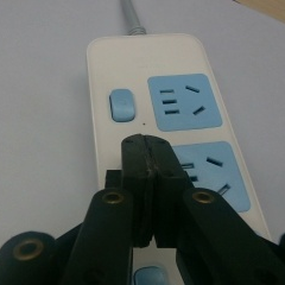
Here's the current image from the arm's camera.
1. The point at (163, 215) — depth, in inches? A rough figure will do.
~3 inches
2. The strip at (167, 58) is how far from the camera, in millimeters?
~150 millimeters
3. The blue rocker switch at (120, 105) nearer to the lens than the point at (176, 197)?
No
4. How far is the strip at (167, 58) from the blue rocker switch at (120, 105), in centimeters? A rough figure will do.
~4 centimeters
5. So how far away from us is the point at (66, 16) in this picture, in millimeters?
~197 millimeters
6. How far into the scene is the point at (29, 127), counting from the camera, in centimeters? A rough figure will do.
~15 centimeters
